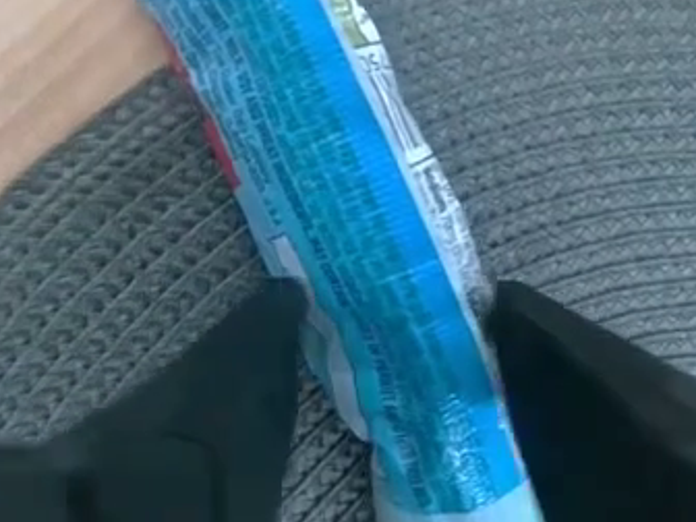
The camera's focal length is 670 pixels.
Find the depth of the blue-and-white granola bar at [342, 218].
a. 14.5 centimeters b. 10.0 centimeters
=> b
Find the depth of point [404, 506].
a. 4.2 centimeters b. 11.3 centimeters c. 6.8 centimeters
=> b
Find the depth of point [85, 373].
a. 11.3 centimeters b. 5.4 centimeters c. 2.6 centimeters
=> a
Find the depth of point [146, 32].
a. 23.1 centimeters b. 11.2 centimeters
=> b
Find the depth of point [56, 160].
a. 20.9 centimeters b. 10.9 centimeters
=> b
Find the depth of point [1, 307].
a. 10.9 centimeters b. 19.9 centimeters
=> a
